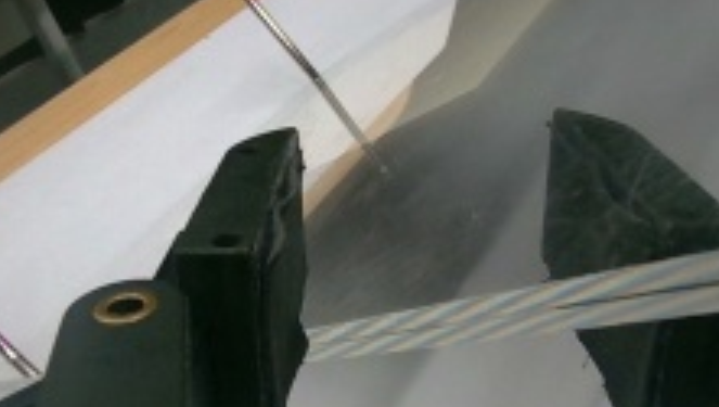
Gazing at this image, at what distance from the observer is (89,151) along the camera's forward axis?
42.8cm

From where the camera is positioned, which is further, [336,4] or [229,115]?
[336,4]

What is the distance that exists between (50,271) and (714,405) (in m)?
0.324

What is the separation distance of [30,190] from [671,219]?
0.394 meters

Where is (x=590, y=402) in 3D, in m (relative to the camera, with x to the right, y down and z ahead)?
(0.075, 0.065, 0.225)

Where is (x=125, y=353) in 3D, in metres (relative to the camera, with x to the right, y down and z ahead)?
(-0.023, 0.015, 0.070)

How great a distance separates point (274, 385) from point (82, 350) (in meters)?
0.026

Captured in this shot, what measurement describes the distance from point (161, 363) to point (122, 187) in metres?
0.337

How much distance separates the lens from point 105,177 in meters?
0.399

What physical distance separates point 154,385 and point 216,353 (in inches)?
0.73

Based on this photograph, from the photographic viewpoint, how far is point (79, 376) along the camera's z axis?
0.068 meters

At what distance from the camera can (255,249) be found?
0.084m

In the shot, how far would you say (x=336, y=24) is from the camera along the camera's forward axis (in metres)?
0.489

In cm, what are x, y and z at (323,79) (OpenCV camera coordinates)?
(-2.1, -7.4, 42.6)

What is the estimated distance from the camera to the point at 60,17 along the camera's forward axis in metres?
2.299

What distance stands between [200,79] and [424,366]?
0.290 m

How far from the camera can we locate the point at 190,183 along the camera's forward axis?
14.81 inches

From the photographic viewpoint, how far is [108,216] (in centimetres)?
36.8

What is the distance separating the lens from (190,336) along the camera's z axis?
7.7 centimetres
